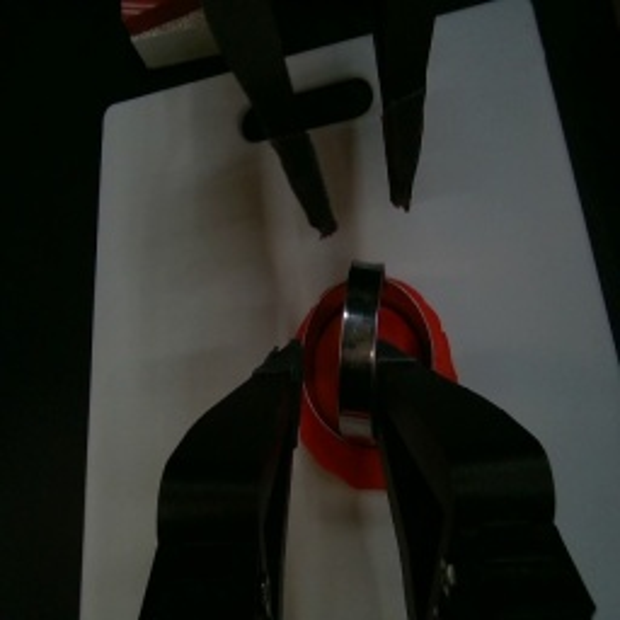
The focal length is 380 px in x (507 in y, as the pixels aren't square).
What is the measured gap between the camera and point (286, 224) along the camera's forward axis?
0.705 ft

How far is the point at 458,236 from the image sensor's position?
0.197 m

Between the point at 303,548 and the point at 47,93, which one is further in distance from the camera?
the point at 47,93

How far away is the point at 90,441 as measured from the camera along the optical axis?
0.208 m

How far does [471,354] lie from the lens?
7.26 inches

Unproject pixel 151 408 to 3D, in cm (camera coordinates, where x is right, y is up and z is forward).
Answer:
(-8.5, -4.0, 20.6)

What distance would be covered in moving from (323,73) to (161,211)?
0.118m

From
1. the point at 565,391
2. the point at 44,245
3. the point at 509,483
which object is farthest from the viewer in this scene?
the point at 44,245

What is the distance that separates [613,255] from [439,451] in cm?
17.0

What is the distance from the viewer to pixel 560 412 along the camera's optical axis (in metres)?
0.171

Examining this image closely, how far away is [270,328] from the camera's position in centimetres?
20.4

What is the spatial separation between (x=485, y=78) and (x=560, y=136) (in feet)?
0.152

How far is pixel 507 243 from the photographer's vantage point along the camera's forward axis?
0.192m

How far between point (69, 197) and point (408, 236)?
0.706ft

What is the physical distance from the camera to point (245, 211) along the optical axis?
222 mm

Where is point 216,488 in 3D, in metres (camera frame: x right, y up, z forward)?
(-0.017, -0.025, 0.071)

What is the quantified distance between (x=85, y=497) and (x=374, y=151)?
0.699 ft

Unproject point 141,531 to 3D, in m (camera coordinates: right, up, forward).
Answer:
(-0.085, -0.085, 0.193)

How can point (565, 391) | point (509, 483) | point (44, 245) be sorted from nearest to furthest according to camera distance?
point (509, 483), point (565, 391), point (44, 245)

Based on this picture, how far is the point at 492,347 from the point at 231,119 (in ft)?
0.589

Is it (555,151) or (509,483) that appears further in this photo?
(555,151)

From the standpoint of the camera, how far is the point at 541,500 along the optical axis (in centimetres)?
7.0

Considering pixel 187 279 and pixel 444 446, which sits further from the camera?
pixel 187 279
